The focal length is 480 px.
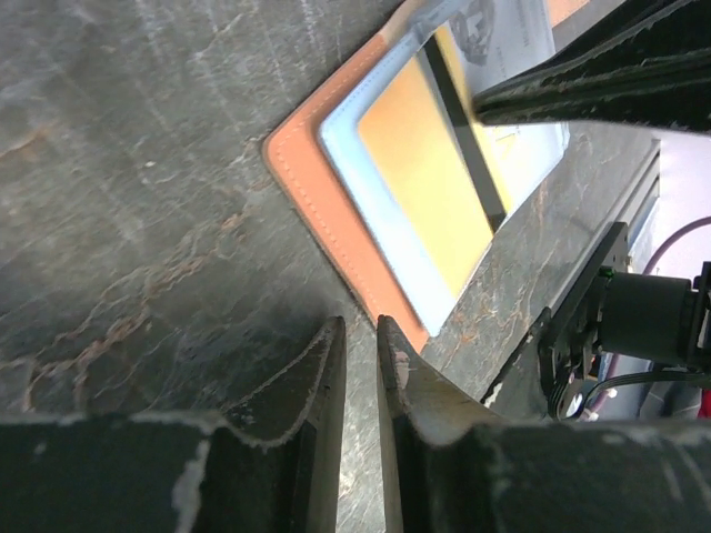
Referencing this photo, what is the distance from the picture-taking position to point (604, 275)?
357 mm

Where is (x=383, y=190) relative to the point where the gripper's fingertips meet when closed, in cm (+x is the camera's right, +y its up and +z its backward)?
(0.8, 4.3, -0.4)

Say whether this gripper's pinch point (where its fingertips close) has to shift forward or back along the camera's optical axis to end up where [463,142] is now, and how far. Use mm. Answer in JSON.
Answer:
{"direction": "forward", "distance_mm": 28}

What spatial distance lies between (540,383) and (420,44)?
236mm

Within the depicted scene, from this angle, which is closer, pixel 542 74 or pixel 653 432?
pixel 653 432

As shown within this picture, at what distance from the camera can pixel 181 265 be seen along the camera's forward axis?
0.111 m

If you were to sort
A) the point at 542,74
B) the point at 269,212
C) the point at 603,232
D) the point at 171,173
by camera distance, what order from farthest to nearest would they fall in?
the point at 603,232
the point at 542,74
the point at 269,212
the point at 171,173

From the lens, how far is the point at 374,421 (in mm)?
175

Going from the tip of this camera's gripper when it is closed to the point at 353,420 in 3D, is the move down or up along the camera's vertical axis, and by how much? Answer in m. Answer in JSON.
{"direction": "down", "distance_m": 0.034}

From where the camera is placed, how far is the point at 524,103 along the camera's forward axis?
15.8 centimetres

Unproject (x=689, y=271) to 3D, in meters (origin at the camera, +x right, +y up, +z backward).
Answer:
(0.432, -0.006, -0.607)

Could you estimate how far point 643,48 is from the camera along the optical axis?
0.127 metres

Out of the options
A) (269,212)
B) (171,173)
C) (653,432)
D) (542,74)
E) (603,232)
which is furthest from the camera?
(603,232)

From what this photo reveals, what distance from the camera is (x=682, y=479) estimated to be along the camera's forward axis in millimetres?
30

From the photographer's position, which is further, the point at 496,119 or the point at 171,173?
the point at 496,119

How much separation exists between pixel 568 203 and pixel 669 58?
0.674ft

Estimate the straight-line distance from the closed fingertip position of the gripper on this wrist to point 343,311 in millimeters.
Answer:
9

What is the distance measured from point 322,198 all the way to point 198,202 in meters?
0.039

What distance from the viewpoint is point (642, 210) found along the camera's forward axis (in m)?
0.518

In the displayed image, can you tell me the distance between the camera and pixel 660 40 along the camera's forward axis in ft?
0.404

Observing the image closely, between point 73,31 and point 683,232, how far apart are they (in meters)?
0.682

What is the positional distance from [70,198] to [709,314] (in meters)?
0.355

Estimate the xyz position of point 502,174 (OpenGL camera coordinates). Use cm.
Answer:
(6.2, 3.8, -20.0)

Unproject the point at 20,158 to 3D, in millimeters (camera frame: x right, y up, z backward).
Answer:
(-59, 19, -85)

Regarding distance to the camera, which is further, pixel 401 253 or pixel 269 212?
pixel 401 253

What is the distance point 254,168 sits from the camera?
12.4cm

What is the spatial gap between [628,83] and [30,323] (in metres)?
0.157
